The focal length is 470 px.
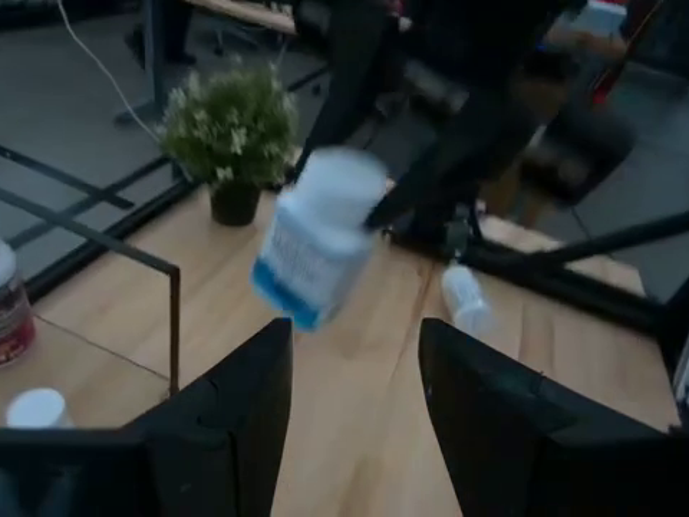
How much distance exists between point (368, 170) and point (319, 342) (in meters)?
0.358

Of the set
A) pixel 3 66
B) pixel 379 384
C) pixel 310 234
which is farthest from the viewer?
pixel 3 66

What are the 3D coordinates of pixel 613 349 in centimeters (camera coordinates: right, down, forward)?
(37.1, 12.6, 65.7)

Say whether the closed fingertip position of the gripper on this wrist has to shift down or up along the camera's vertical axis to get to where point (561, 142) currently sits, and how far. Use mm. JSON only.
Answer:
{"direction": "up", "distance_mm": 70}

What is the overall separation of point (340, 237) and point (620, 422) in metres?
0.156

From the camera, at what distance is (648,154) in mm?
4191

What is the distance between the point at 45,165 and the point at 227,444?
263.6 cm

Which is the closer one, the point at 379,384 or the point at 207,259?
the point at 379,384

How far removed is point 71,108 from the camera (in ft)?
8.959

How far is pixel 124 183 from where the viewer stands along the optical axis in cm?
222.7

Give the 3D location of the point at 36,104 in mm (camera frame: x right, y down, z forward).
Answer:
(-1855, -931, 2687)

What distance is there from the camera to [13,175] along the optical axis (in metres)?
2.100

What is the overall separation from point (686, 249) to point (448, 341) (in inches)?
133.83

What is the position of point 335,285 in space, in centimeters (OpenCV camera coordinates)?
(-0.5, 1.3, 22.3)

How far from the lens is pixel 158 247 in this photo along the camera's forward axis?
61.1 cm

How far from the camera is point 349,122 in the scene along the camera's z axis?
0.740 feet

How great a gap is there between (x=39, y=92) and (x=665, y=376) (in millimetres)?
3419

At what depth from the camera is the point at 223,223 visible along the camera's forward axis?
26.82 inches

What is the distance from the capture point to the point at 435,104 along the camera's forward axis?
0.231 metres

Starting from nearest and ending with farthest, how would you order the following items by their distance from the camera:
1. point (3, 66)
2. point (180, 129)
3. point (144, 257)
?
point (144, 257) → point (180, 129) → point (3, 66)

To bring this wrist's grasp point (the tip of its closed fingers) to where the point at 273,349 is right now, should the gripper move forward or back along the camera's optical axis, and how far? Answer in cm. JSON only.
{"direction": "back", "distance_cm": 2.4}

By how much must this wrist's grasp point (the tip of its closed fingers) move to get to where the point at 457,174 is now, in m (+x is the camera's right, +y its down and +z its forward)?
(0.047, -0.059, 0.108)

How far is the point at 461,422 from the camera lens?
0.084 metres

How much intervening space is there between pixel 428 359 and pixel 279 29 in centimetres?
226.5

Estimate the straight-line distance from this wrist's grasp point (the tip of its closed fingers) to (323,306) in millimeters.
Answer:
121

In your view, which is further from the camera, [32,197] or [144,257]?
[32,197]

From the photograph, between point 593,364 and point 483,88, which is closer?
point 483,88
